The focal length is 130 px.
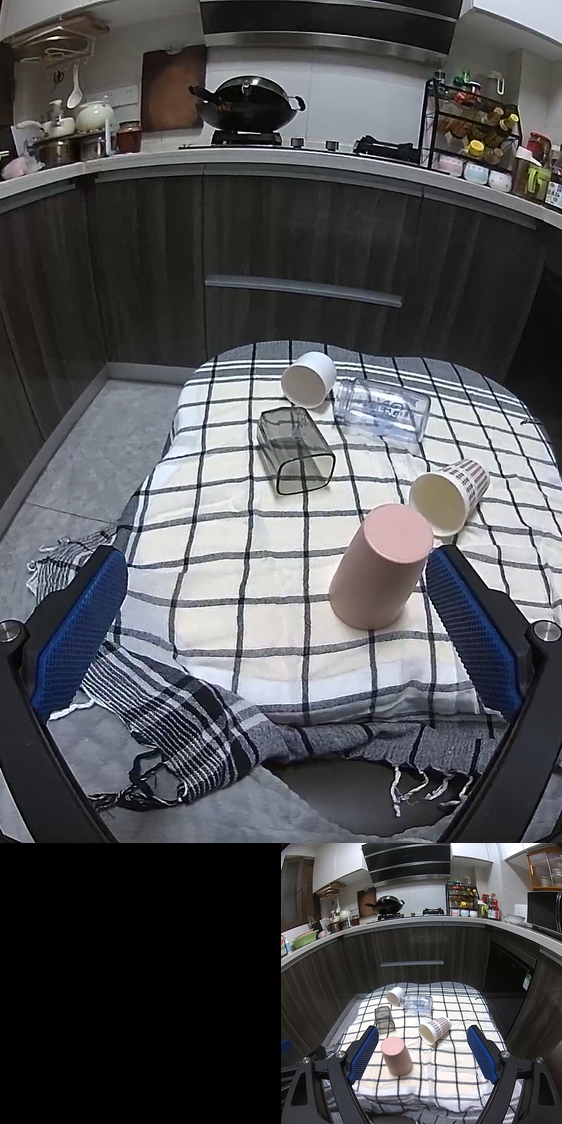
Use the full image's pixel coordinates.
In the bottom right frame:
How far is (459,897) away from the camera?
3.935ft

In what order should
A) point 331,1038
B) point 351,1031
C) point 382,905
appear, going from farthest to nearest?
point 382,905 → point 331,1038 → point 351,1031

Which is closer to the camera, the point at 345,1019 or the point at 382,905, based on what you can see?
the point at 382,905

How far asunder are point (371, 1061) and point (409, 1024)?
20.3 centimetres

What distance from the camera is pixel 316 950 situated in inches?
31.44

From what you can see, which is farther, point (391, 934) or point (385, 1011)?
point (391, 934)

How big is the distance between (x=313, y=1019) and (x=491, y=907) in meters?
1.72

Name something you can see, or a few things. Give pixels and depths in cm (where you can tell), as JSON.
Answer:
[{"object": "pink cup", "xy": [396, 1058], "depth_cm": 26.8}, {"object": "checked cloth", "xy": [455, 1058], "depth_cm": 34.1}, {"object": "dark clear square cup", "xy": [383, 1020]}, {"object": "clear bottle", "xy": [417, 1003]}, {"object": "patterned paper cup", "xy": [434, 1030], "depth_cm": 37.7}, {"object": "white cup", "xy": [395, 996], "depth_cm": 56.0}]

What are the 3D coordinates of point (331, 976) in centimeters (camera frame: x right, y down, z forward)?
(-81.6, -7.6, 100.9)

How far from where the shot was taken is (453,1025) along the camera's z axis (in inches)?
18.28

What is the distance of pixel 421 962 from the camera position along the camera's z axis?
1.19 m

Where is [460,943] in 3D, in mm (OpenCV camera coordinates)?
(328, -340, 1067)

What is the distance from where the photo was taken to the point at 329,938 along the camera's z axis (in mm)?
913

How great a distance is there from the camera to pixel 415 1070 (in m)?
0.32

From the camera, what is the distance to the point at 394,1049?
0.897ft

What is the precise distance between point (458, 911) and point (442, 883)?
1.595 feet

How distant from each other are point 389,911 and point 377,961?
0.53 meters

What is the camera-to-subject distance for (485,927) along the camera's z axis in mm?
960
